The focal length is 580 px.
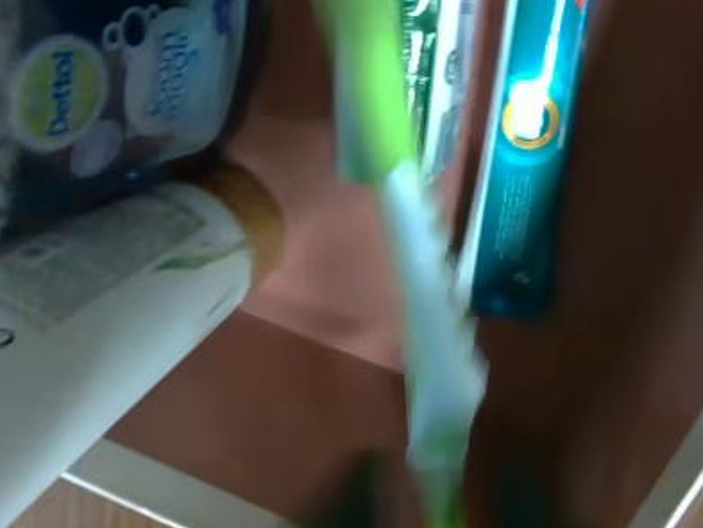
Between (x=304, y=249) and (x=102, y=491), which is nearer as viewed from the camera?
(x=102, y=491)

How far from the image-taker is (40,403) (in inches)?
4.57

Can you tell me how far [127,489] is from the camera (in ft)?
0.516

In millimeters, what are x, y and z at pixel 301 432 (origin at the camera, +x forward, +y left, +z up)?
(187, 15, -53)

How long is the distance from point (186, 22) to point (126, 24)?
0.79 inches

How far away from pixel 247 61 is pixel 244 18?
0.015 m

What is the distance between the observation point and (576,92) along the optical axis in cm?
15.3

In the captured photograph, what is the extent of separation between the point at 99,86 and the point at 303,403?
116 millimetres

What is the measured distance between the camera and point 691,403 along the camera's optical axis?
10.8 centimetres

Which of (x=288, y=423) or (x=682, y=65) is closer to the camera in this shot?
(x=682, y=65)

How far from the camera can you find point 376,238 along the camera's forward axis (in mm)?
203

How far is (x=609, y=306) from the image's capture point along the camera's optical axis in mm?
182

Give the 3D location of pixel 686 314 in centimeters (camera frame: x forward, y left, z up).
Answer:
(13.4, -8.2, -1.2)

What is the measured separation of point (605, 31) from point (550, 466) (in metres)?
0.146

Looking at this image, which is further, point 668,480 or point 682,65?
point 682,65

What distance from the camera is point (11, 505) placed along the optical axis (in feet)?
0.370

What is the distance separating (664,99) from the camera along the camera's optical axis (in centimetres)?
15.4
